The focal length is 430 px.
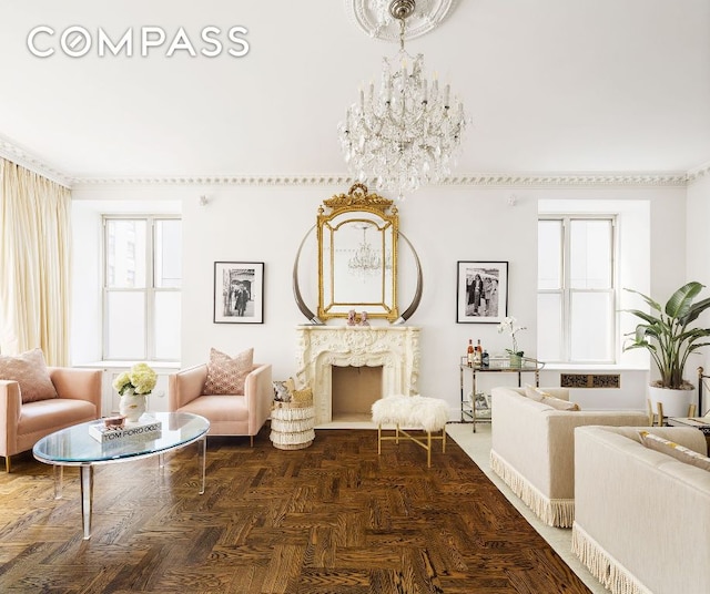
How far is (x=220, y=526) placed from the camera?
2768 mm

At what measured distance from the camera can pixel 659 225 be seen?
5.48 metres

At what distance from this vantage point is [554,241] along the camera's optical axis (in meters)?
6.28

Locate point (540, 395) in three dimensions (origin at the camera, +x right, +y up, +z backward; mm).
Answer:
(1419, -750, -3271)

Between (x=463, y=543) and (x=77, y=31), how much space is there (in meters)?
3.97

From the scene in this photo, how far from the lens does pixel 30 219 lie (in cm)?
493

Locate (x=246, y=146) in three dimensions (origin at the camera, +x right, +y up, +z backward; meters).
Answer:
(-1.15, 1.60, -4.57)

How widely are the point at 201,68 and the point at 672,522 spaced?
12.3 ft

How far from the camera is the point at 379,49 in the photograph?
286 centimetres

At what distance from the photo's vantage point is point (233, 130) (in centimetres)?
415

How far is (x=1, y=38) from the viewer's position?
2.73 m

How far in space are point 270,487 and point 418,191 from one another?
3846 mm

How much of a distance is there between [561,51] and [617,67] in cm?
52

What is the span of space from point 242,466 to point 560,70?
13.5 feet

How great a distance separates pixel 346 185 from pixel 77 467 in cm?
413

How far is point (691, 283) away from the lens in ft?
16.3

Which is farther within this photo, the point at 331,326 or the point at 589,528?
the point at 331,326

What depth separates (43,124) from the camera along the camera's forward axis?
403cm

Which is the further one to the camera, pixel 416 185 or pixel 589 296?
pixel 589 296

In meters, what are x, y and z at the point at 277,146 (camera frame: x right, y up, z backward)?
(-0.82, 1.60, -4.56)

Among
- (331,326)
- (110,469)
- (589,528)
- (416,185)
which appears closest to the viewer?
(589,528)

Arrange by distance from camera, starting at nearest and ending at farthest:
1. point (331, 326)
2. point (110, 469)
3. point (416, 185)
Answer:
1. point (416, 185)
2. point (110, 469)
3. point (331, 326)

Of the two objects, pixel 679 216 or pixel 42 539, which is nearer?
pixel 42 539
